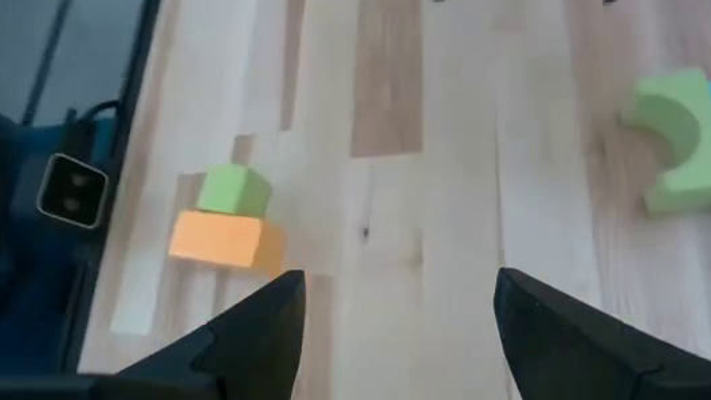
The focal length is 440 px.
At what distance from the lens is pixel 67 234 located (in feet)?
1.057

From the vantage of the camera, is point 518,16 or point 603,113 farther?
point 518,16

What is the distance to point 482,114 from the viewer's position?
261 millimetres

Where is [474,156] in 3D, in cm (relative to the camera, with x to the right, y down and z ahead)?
(6.9, -2.5, 25.4)

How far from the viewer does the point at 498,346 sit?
216mm

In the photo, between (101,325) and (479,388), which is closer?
(479,388)

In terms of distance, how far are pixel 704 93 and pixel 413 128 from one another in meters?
0.144

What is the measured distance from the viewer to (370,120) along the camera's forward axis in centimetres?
28.4

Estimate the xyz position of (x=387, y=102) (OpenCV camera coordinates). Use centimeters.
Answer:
(2.0, -6.2, 28.5)

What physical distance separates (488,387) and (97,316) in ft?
0.851

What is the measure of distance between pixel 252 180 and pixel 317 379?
0.401 feet

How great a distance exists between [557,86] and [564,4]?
0.058m

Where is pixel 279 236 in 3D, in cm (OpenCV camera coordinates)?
(-4.6, 2.3, 26.6)

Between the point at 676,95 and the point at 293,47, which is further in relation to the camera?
the point at 293,47

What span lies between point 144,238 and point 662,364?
1.034 ft

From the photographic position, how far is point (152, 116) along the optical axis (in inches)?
13.70

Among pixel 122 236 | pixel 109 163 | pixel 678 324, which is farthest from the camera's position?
pixel 109 163

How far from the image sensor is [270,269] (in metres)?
0.259

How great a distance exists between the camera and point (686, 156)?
0.671 ft

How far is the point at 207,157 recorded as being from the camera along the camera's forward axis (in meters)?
0.316

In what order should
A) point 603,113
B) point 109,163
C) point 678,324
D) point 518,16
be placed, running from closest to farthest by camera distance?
1. point 678,324
2. point 603,113
3. point 518,16
4. point 109,163

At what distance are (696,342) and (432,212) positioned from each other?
0.136 meters

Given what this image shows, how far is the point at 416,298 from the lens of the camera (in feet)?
0.775
